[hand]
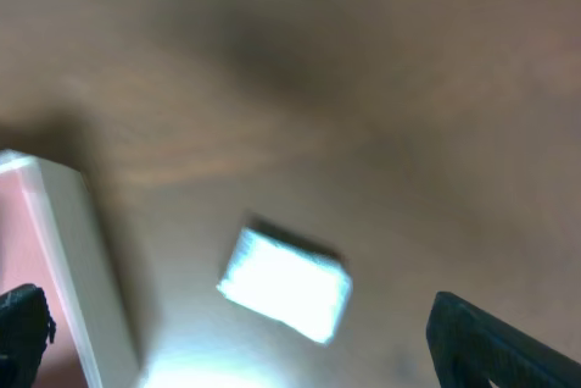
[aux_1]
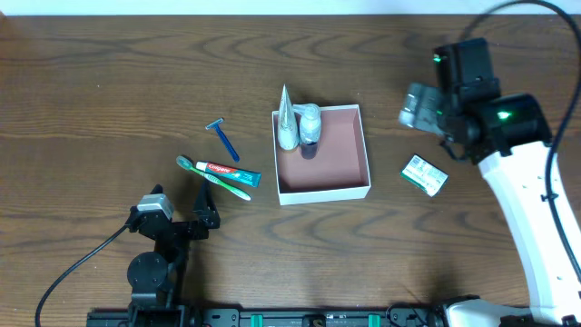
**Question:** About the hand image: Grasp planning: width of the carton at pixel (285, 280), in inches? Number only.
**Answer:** 2.9

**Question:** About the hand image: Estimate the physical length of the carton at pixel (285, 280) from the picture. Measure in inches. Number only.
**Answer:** 4.2

